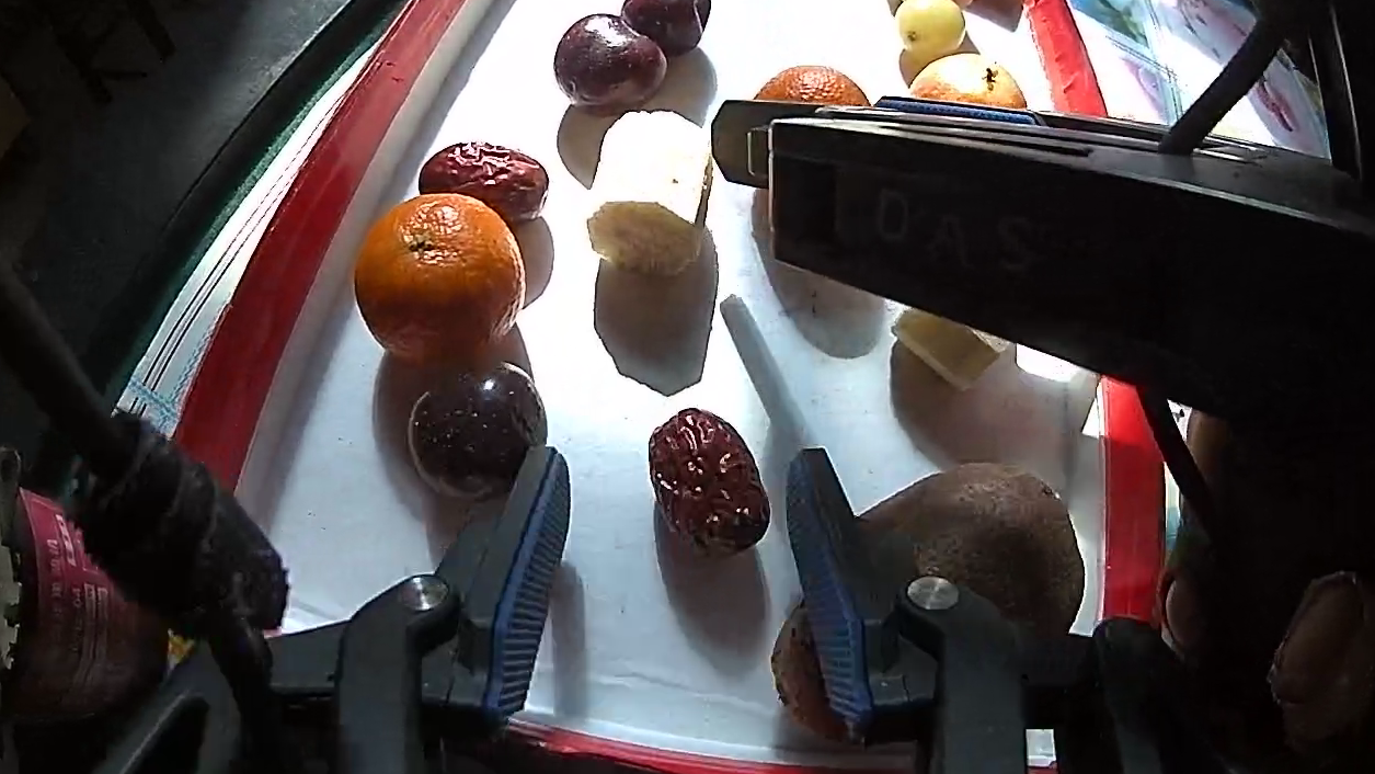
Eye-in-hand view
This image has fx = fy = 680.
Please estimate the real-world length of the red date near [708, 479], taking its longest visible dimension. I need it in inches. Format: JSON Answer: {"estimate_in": 1}
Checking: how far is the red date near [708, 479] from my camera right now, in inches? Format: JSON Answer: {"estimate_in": 5}
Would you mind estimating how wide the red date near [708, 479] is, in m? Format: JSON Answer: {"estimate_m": 0.02}
